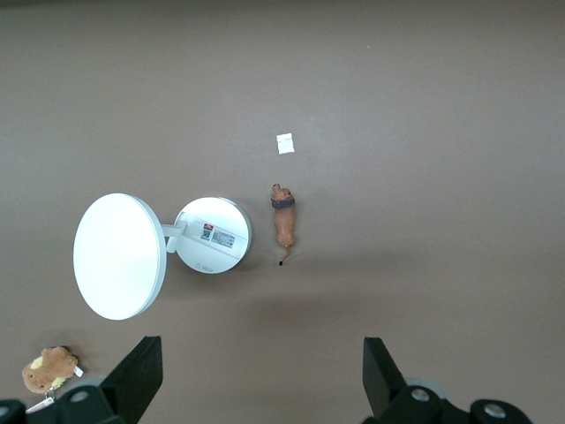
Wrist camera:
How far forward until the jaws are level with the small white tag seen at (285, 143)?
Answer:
38.6 cm forward.
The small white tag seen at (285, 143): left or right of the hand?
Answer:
Right, I think.
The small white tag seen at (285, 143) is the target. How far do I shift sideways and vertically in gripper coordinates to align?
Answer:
Shift 1.0 cm right and 14.2 cm up.
